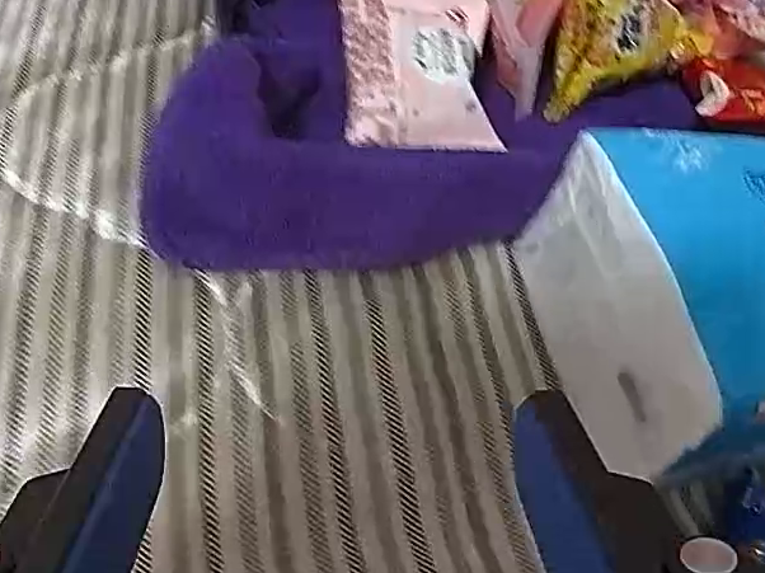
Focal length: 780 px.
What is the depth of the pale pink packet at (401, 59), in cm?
25.4
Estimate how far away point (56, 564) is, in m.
0.074
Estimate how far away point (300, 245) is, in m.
0.212
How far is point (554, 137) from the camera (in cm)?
27.4
